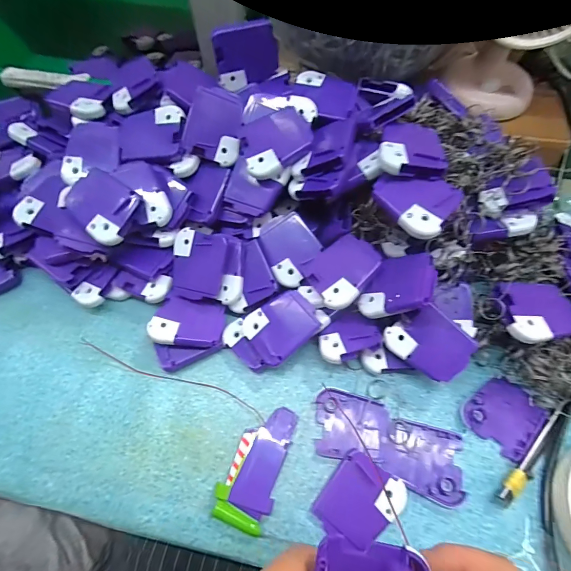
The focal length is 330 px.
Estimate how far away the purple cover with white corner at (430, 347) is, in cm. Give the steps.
Edge pixels: (399, 320), (461, 371)
True size ≈ 6.7 cm
Apparent size = √((461 − 399)² + (371 − 320)²) = 80 px
Distance = focal length × true size ÷ apparent size = 330 × 6.7 ÷ 80 = 27.6 cm
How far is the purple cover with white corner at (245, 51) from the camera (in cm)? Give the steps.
Edge pixels: (232, 25), (244, 88)
True size ≈ 6.1 cm
Apparent size = √((244 − 232)² + (88 − 25)²) = 64 px
Distance = focal length × true size ÷ apparent size = 330 × 6.1 ÷ 64 = 31.5 cm
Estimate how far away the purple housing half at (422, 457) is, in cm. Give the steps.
Edge pixels: (392, 420), (460, 504)
True size ≈ 8.6 cm
Apparent size = √((460 − 392)² + (504 − 420)²) = 108 px
Distance = focal length × true size ÷ apparent size = 330 × 8.6 ÷ 108 = 26.3 cm
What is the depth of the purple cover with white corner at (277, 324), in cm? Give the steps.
Edge pixels: (257, 357), (322, 311)
True size ≈ 7.0 cm
Apparent size = √((322 − 257)² + (357 − 311)²) = 80 px
Distance = focal length × true size ÷ apparent size = 330 × 7.0 ÷ 80 = 28.9 cm
